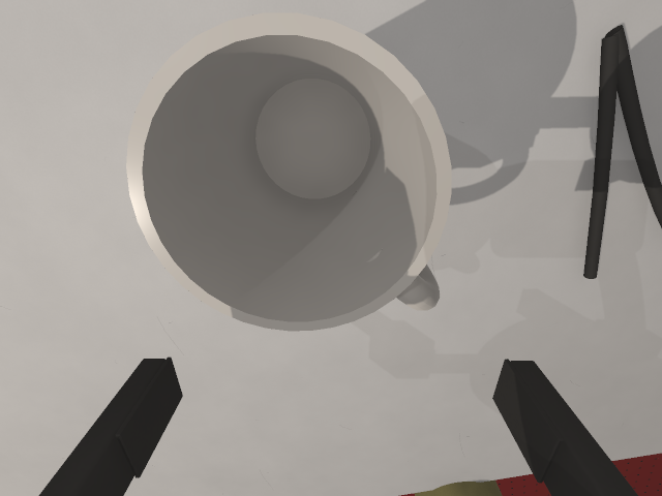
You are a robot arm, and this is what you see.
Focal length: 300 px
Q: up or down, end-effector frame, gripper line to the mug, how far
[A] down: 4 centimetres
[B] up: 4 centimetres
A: [B] up: 4 centimetres
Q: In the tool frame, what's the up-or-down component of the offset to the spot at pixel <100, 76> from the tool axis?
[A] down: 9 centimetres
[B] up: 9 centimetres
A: [B] up: 9 centimetres
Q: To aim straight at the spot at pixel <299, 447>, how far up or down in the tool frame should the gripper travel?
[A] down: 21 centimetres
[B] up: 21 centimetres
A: [A] down: 21 centimetres
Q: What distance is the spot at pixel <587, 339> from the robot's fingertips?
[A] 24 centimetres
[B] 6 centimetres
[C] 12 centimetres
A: [A] 24 centimetres
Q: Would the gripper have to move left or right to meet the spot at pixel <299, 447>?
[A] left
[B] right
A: [A] left
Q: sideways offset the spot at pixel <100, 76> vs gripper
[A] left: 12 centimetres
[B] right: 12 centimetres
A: [A] left: 12 centimetres
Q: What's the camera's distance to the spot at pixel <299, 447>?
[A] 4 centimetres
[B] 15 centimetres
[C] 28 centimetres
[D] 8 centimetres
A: [C] 28 centimetres
